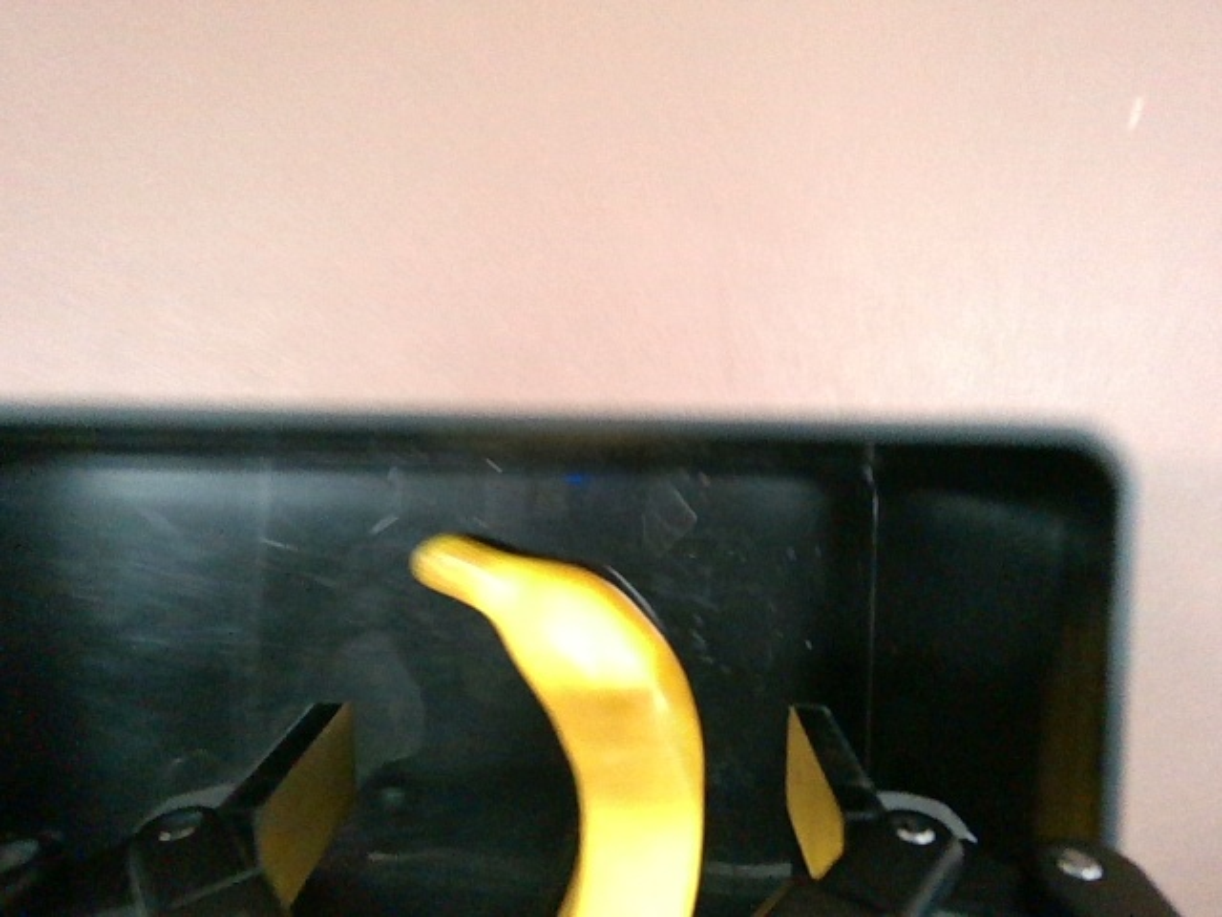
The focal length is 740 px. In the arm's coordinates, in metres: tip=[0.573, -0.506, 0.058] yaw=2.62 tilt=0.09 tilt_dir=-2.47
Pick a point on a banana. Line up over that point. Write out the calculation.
Banana: pixel (600, 719)
Spot straight below the gripper: (574, 701)
Error right in the picture ≈ 0.006 m
Error up in the picture ≈ -0.005 m
Picture right, in the arm's axes = (cos(yaw), sin(yaw)) = (cos(2.62), sin(2.62)) = (-0.867, 0.498)
Picture up, in the arm's axes = (-sin(yaw), cos(yaw)) = (-0.498, -0.867)
Move = error right · picture right + error up · picture up = 0.006 · (-0.867, 0.498) + (-0.005) · (-0.498, -0.867) = (-0.003, 0.007) m
Goal = tip + move = (0.573, -0.506) + (-0.003, 0.007) = (0.570, -0.499) m
Length of the move = √((-0.003)² + 0.007²) = 0.008 m
Already lined up (within 0.02 m)? 0.008 < 0.02, so yes
